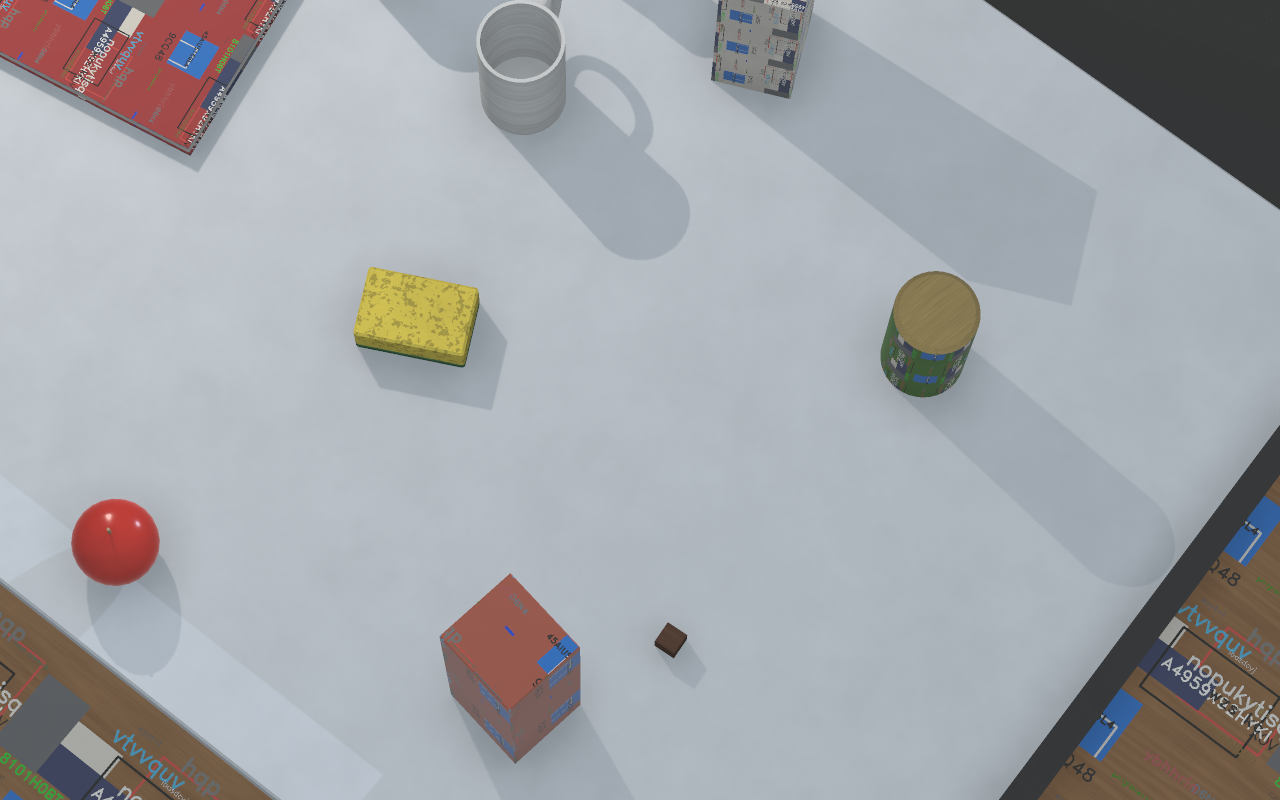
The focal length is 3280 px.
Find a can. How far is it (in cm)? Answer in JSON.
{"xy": [929, 333], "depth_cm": 246.1}
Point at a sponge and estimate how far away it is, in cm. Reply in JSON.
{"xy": [416, 317], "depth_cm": 255.2}
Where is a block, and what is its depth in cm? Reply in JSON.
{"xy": [670, 640], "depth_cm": 249.8}
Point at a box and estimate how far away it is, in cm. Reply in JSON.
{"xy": [512, 668], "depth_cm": 229.6}
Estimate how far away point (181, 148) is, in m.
2.622
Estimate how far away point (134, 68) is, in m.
2.625
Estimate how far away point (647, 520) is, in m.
2.543
